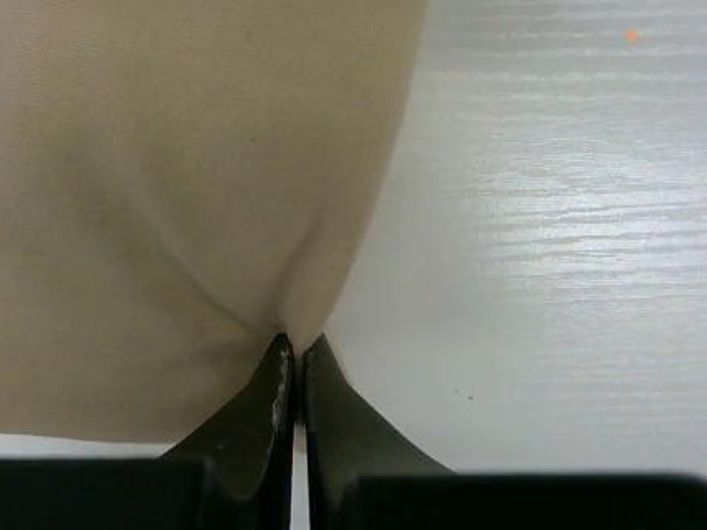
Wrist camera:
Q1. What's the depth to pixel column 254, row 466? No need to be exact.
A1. 0.08 metres

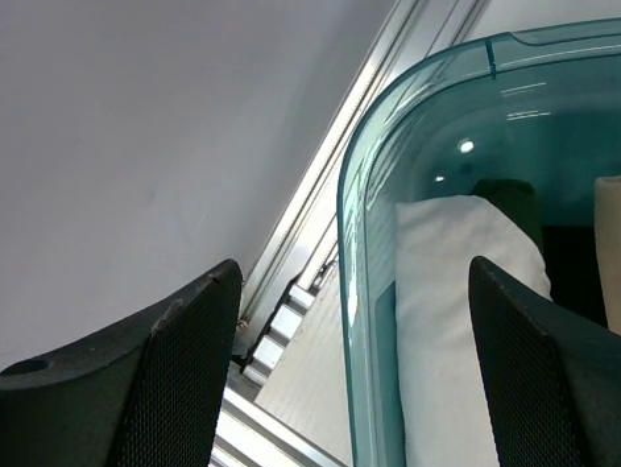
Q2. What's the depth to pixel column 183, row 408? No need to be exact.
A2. 0.10 metres

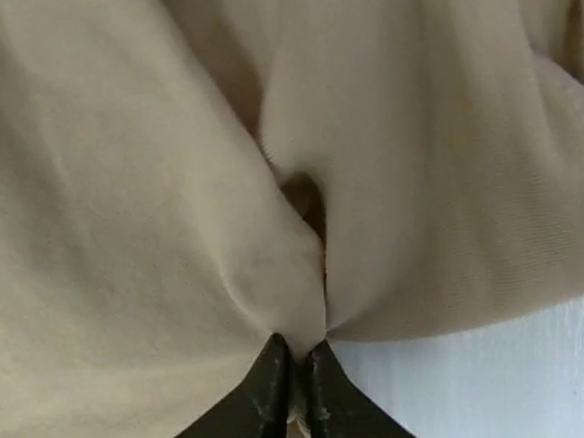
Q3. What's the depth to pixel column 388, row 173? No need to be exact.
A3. 0.12 metres

